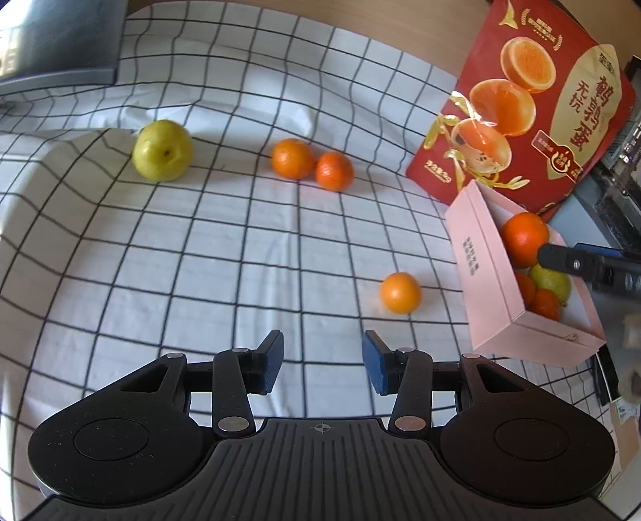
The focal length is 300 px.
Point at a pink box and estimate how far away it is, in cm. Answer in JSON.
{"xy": [501, 328], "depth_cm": 21.4}
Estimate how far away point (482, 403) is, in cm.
6.4
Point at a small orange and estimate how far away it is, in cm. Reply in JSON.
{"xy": [335, 172], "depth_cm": 29.6}
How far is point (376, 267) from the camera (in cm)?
26.8
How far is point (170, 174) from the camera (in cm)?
23.7
